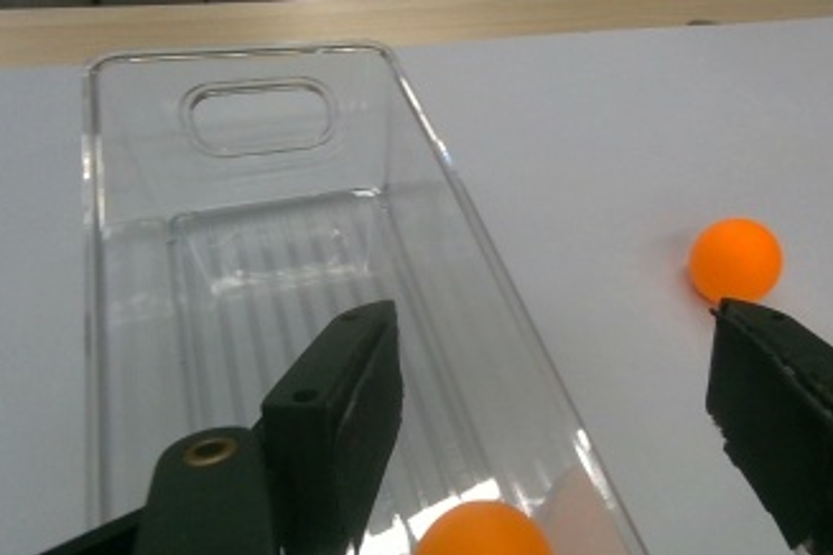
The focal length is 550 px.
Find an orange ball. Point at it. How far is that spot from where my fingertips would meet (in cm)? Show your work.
Where the fingertips would meet: pixel (549, 342), depth ≈ 11.4 cm
Orange ball: pixel (737, 255), depth ≈ 23.8 cm
Forward = object depth − fingertip depth = 23.8 − 11.4 = 12.4 cm
Right of the fingertips ≈ 9.2 cm
Down from the fingertips ≈ -2.9 cm
Total distance = √(forward² + right² + down²) = √(12.4² + 9.2² + (-2.9)²) = 15.7 cm
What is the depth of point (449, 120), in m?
0.305
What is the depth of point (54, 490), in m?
0.171
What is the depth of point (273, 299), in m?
0.221
